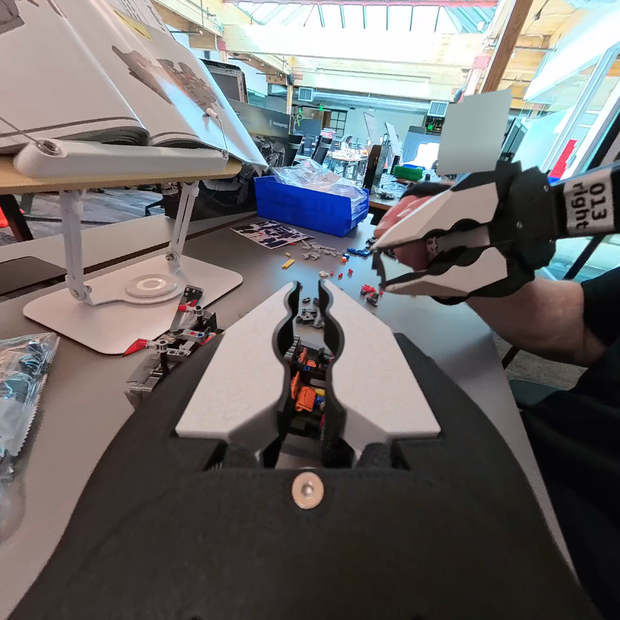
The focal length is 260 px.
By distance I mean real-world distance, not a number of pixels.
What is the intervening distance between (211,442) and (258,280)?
0.389 m

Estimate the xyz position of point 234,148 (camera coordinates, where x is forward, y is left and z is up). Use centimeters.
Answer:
(37.9, 10.9, 23.6)

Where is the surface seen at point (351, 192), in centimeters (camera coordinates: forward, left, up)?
(76.8, -12.3, 34.7)

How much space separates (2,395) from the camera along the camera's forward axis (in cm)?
19.1

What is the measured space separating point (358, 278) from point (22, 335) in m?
0.461

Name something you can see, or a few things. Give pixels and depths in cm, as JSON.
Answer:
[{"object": "white stand", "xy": [134, 302], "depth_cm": 32.7}, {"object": "parts bag", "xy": [20, 386], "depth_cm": 20.4}, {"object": "dark brick-built model", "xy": [305, 379], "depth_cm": 23.9}, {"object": "sticker sheet", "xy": [268, 231], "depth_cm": 65.4}, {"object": "open instruction book", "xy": [100, 84], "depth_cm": 21.7}]

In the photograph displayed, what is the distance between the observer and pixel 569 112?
3767mm

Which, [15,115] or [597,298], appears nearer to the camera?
[15,115]

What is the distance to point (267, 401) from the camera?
70 mm

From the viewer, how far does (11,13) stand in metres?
0.187

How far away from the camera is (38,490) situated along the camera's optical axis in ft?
0.538

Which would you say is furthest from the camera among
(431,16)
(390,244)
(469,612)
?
(431,16)

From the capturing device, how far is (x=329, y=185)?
754mm

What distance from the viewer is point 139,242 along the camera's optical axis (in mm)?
499

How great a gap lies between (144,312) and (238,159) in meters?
0.246

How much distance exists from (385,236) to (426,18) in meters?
7.021

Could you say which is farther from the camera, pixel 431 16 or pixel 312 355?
pixel 431 16

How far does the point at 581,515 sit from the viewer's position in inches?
8.14
